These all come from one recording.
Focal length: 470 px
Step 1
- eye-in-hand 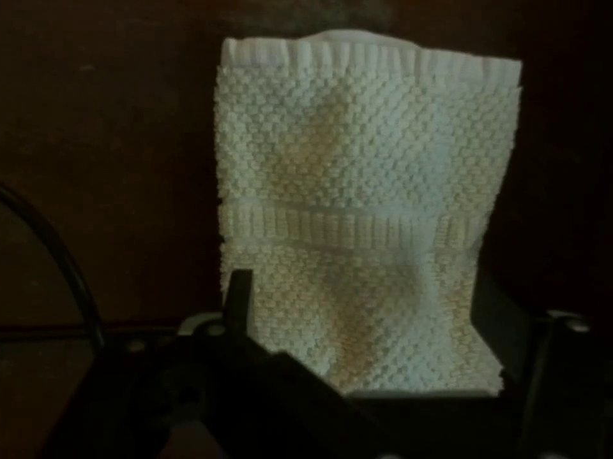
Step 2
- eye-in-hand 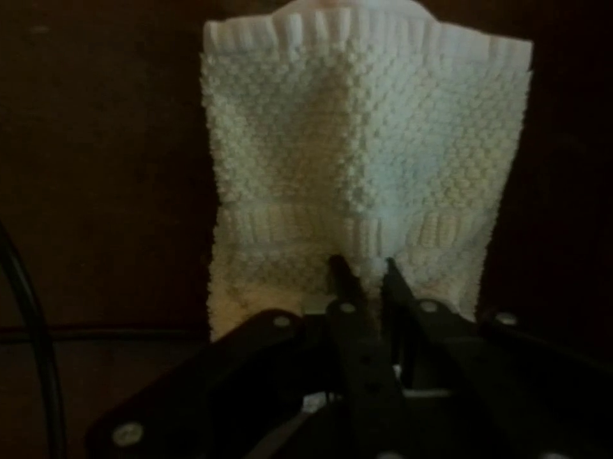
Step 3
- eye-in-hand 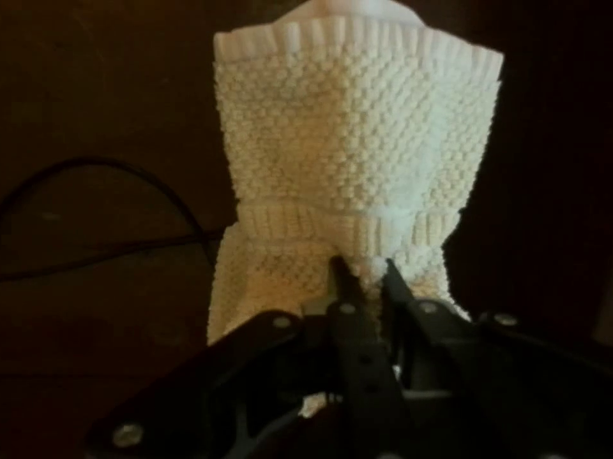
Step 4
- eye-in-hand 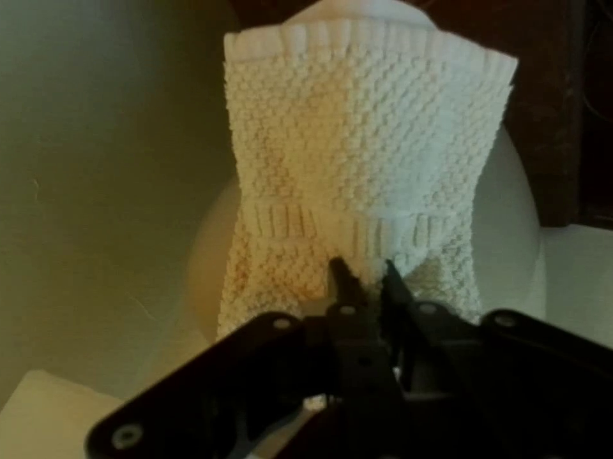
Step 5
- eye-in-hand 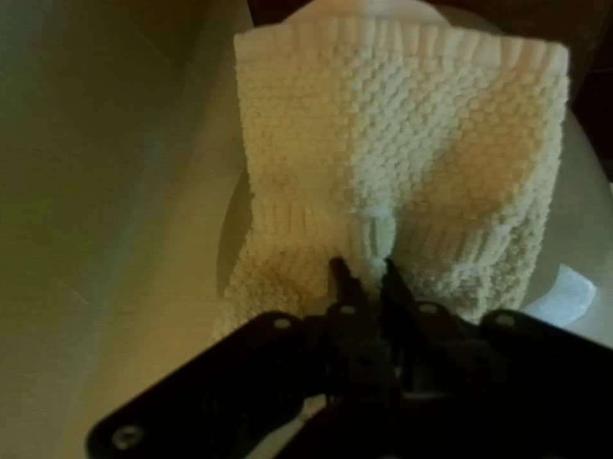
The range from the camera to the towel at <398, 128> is 15.0 centimetres.
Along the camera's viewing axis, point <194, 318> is 47.2 centimetres out.
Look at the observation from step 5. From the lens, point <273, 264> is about 16.8 centimetres away.
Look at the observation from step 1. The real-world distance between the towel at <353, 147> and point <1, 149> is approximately 13.7 centimetres.
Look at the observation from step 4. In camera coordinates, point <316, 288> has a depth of 16.6 centimetres.
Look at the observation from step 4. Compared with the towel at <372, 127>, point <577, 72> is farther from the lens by 18.0 centimetres.
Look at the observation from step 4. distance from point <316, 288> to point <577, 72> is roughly 27.2 centimetres
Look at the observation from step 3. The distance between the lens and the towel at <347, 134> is 15.5 centimetres.
